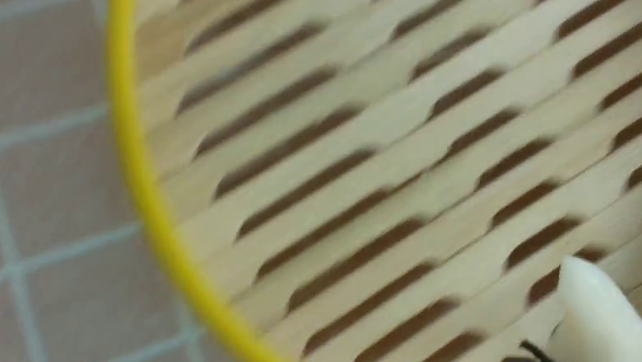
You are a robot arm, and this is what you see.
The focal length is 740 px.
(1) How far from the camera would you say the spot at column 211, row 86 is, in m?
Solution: 0.238 m
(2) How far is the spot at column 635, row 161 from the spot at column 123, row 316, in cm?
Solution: 17.9 cm
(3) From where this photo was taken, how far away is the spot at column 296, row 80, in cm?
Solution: 23.5 cm
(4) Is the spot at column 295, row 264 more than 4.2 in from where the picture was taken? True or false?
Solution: true
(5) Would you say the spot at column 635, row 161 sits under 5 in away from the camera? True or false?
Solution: false
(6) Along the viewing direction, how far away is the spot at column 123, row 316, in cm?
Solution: 24.6 cm
